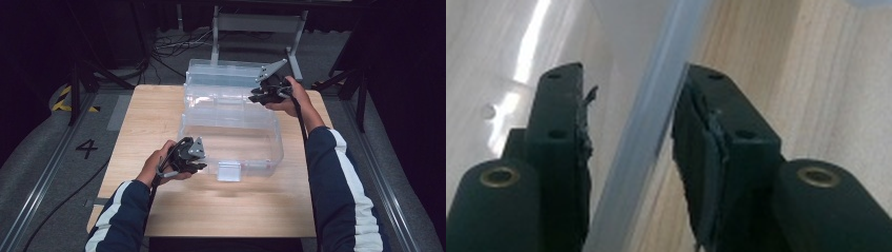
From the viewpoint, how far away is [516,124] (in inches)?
6.73

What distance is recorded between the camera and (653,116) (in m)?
0.080

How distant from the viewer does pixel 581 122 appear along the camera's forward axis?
0.093 metres

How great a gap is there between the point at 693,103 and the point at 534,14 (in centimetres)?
10.9

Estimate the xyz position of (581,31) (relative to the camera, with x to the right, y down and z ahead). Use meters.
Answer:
(-0.034, -0.037, 0.179)

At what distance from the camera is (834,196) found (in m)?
0.075

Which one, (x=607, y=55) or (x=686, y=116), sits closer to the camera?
(x=686, y=116)

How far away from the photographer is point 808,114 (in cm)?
16.9

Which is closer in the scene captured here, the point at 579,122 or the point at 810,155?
the point at 579,122

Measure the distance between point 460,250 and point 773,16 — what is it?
0.481ft

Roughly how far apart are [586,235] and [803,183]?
3.7 cm

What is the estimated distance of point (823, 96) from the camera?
170mm

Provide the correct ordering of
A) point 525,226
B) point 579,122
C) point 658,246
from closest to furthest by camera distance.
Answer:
point 525,226, point 579,122, point 658,246

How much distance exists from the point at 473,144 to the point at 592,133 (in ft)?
0.152

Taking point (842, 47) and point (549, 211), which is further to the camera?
point (842, 47)

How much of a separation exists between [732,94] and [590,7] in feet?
0.336

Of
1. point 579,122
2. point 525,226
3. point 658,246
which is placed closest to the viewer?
point 525,226

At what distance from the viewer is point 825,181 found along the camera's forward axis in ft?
0.261

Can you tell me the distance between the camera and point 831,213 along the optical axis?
0.071 meters

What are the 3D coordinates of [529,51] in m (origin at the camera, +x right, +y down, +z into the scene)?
(-0.054, -0.029, 0.177)

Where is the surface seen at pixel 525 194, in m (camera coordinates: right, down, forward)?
(-0.022, 0.010, 0.070)

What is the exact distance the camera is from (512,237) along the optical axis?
0.200ft

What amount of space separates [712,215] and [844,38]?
11.3 cm
